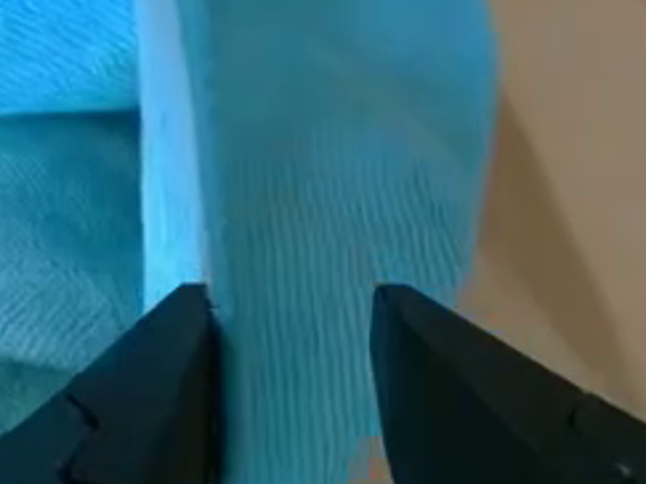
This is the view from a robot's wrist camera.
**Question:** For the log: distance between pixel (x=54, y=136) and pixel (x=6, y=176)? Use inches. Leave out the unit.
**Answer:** 0.6

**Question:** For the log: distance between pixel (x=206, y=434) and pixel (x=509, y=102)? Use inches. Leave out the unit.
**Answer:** 6.0

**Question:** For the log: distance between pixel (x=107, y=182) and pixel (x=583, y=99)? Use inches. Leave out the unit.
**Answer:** 4.8

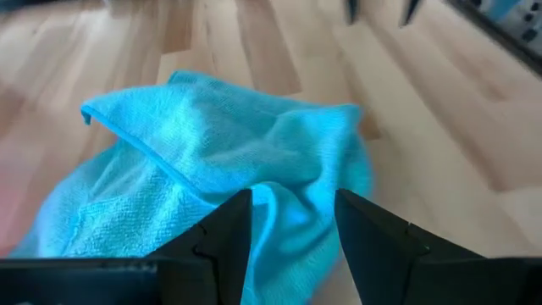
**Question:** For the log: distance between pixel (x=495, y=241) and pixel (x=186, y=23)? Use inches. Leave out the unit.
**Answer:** 14.0

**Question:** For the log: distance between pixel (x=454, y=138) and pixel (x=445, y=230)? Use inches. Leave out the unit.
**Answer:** 2.8

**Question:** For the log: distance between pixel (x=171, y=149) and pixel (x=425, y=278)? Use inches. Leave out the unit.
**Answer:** 6.1

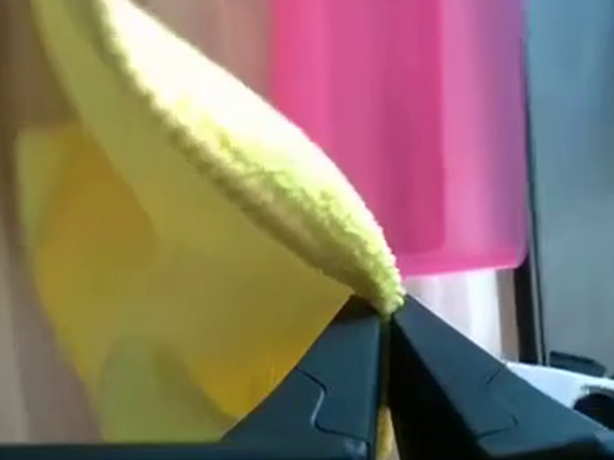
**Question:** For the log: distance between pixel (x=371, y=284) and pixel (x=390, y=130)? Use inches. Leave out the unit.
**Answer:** 14.4

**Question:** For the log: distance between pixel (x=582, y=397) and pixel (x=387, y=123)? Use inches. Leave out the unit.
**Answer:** 9.2

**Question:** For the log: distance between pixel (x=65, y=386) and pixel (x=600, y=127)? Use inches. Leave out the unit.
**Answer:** 99.5

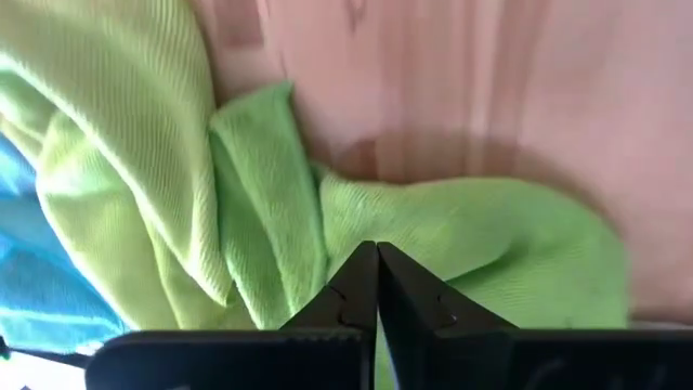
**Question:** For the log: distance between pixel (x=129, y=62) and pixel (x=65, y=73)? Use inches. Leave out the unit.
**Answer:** 0.8

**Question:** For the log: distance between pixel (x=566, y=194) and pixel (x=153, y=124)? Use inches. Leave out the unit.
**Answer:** 6.6

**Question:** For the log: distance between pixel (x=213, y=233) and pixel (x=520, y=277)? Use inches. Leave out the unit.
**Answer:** 5.2

